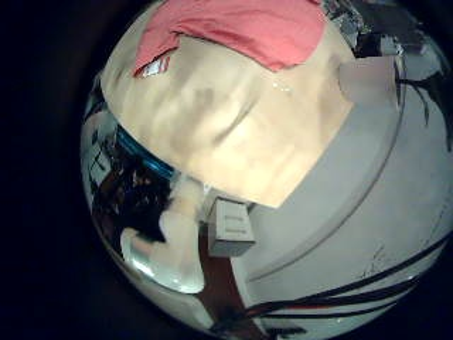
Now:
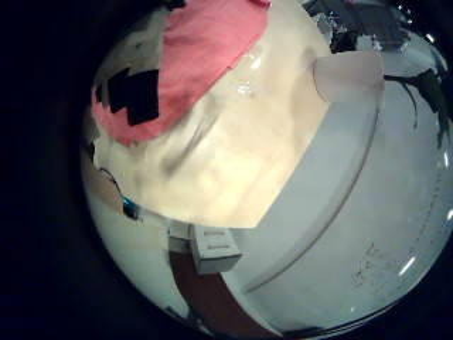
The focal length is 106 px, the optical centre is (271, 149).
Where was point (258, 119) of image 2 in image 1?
[291, 113]
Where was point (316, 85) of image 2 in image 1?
[340, 87]
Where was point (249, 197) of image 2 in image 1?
[278, 178]
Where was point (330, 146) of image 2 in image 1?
[354, 145]
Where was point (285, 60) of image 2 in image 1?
[313, 65]
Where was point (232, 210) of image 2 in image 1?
[262, 187]
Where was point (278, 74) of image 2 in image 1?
[308, 78]
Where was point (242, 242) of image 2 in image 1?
[259, 230]
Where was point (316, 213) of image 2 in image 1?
[333, 209]
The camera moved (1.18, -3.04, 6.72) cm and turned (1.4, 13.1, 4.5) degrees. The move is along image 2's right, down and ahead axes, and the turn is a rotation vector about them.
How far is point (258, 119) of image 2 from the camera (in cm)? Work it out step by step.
Match in image 1: (291, 113)
Lens distortion: small
Corrected for the turn = (291, 113) rotated by (-1.4, -13.1, -4.5) degrees = (264, 116)
Shift in x = 264 − 258 = 6 px, too small to triangulate
Estimated depth ≈ 23.3 cm
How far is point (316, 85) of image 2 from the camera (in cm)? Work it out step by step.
Match in image 1: (340, 87)
Lens distortion: too large to triangulate
Estimated depth ≈ 29.9 cm
